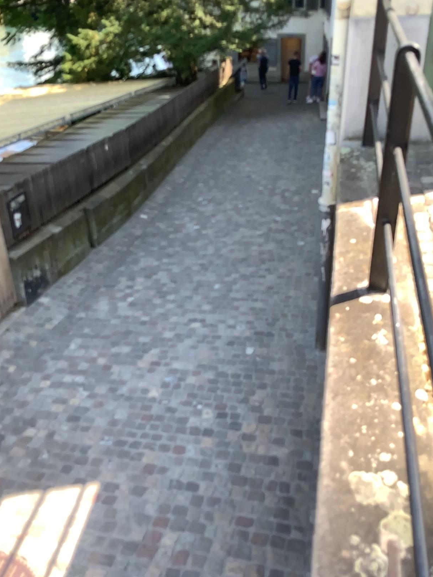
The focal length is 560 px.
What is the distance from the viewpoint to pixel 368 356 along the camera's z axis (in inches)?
77.4

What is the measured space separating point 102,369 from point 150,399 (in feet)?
2.12

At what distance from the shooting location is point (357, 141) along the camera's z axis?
12.6ft

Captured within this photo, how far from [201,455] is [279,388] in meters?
0.94

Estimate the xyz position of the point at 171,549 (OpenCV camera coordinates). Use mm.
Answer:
(-246, 1445, 3188)

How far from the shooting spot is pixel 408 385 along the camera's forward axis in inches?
72.3

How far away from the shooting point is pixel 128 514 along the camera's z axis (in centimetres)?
343

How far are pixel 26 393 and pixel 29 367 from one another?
0.45m

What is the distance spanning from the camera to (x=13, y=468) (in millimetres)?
3831

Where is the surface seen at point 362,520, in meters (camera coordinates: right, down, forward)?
(0.37, 0.59, 1.45)

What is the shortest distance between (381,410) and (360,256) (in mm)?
930

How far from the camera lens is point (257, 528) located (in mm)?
3305

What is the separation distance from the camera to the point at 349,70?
3702 mm

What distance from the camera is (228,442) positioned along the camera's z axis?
3.97 meters

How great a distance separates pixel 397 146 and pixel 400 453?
1024mm

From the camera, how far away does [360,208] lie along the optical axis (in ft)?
9.71

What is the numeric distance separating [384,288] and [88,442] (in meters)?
2.58

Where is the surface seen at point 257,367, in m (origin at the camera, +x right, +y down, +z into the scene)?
(0.35, 0.66, 4.79)
